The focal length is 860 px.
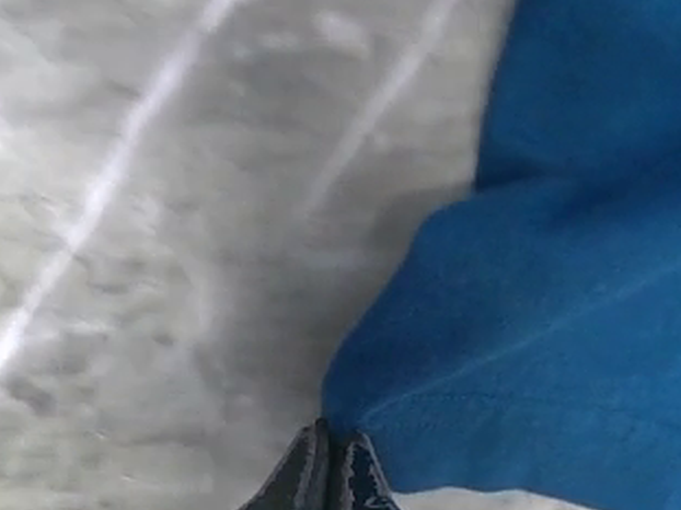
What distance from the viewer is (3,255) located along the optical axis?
0.448 ft

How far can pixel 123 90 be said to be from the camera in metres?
0.132

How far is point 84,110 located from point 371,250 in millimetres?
53

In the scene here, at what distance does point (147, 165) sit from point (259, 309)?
0.104 feet

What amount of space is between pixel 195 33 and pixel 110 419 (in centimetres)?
6.8

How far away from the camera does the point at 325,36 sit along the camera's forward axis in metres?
0.137

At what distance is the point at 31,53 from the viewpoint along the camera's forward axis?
12.7cm

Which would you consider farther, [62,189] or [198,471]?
[198,471]

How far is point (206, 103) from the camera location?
5.36 inches

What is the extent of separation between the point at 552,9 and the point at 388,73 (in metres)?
0.030

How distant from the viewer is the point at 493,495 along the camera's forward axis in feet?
0.597

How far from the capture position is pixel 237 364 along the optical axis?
15.4cm

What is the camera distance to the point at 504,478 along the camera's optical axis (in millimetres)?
177

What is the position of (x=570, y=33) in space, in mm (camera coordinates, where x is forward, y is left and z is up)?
(147, -39, 37)

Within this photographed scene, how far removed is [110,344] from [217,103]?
4.5 cm

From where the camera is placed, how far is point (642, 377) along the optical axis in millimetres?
178

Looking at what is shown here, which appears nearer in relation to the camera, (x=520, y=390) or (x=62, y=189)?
(x=62, y=189)

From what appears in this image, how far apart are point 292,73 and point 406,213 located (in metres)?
0.031

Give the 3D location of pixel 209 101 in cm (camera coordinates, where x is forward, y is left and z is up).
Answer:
(13.6, 2.0, 2.3)

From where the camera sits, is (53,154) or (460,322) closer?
(53,154)

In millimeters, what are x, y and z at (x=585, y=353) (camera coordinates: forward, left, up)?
(172, -50, -20)
